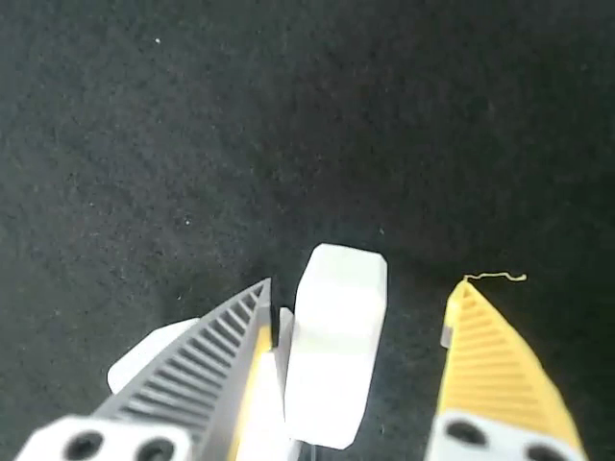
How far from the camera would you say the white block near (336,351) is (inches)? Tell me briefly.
Somewhere near 4.2 inches.
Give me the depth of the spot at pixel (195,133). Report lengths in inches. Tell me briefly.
About 5.4 inches.
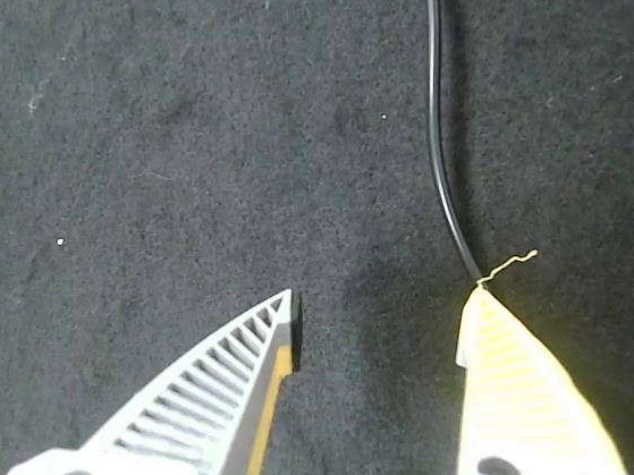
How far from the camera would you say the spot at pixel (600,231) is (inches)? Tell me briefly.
Somewhere near 5.1 inches.
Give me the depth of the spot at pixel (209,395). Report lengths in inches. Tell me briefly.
About 3.6 inches.
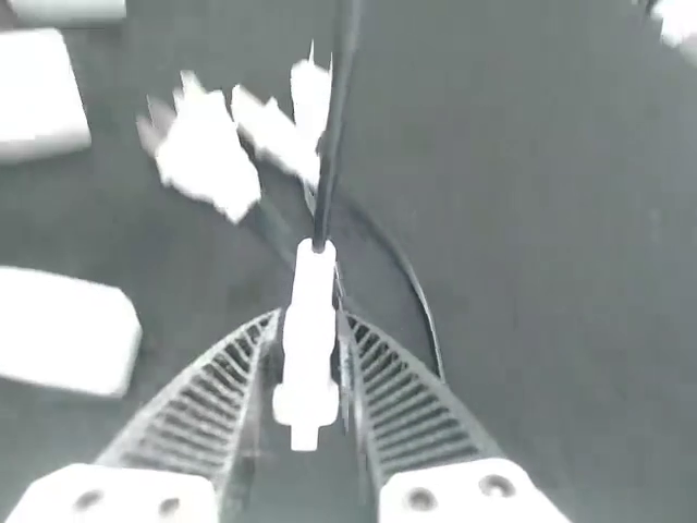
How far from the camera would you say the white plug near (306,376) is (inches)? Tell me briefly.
Somewhere near 4.5 inches.
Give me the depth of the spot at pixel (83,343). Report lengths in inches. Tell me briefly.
About 7.0 inches.
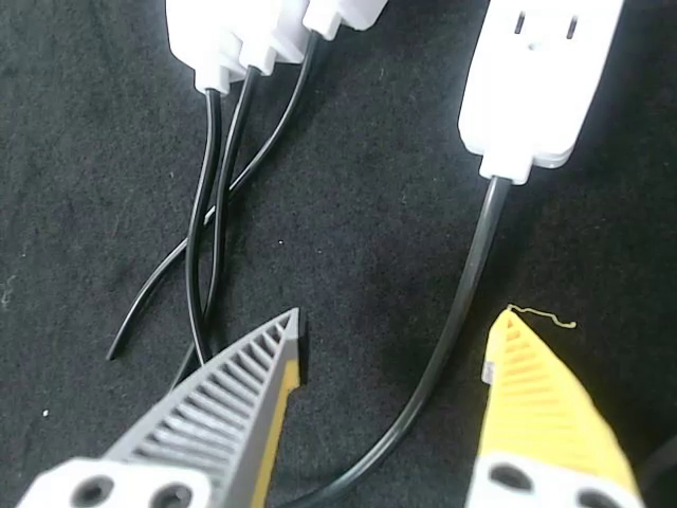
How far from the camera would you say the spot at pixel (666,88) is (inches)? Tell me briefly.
Somewhere near 5.0 inches.
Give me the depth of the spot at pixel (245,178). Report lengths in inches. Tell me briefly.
About 6.5 inches.
